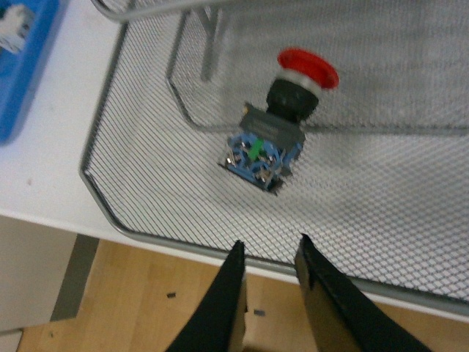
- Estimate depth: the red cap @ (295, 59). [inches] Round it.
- ~6 in
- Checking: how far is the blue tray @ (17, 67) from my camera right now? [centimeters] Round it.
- ~45 cm
